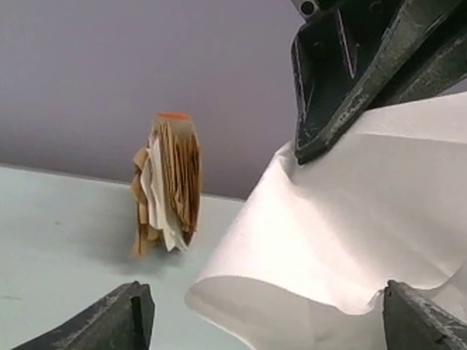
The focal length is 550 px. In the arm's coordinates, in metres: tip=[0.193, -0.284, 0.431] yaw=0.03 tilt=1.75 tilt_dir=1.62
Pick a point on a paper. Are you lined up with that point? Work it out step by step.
Paper: at (422, 200)
Where the gripper would land, going straight down: (259, 309)
Offset right in the picture ≈ 0.047 m
Offset up in the picture ≈ 0.030 m
Picture right, in the arm's axes = (cos(yaw), sin(yaw)) = (cos(0.03), sin(0.03)) = (1.000, 0.030)
Picture up, in the arm's axes = (-sin(yaw), cos(yaw)) = (-0.030, 1.000)
Move = offset right * picture right + offset up * picture up = 0.047 * (1.000, 0.030) + 0.030 * (-0.030, 1.000) = (0.046, 0.031) m
Goal = tip + move = (0.193, -0.284) + (0.046, 0.031) = (0.239, -0.253) m
Distance to move = sqrt(0.046^2 + 0.031^2) = 0.055 m
Lined up (within 0.02 m)? 0.055 >= 0.02, so no
